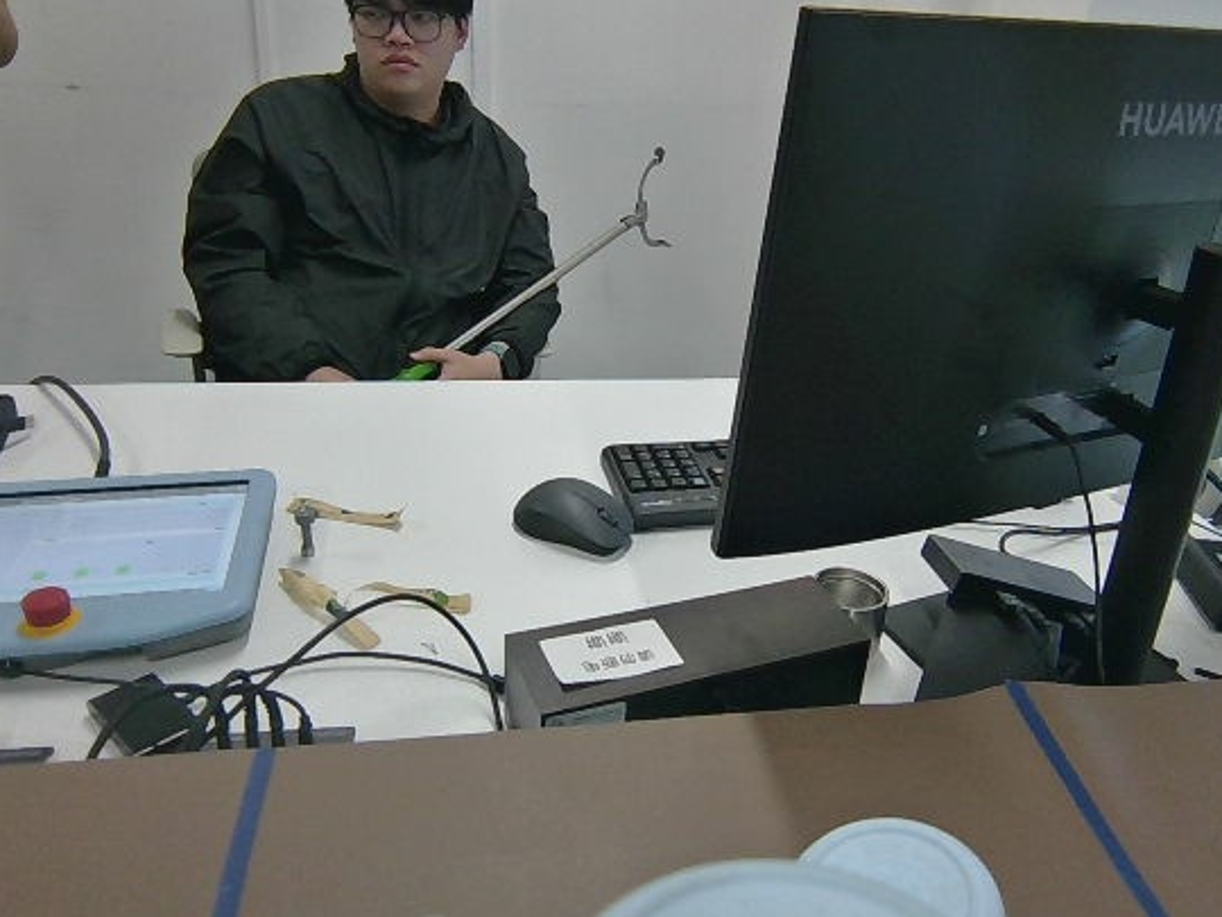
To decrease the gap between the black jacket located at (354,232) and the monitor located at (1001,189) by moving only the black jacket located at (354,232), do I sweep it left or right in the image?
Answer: Right
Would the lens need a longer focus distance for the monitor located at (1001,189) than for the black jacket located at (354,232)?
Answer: No
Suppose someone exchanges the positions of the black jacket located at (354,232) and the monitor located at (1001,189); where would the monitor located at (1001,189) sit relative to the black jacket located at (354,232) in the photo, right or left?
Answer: Left
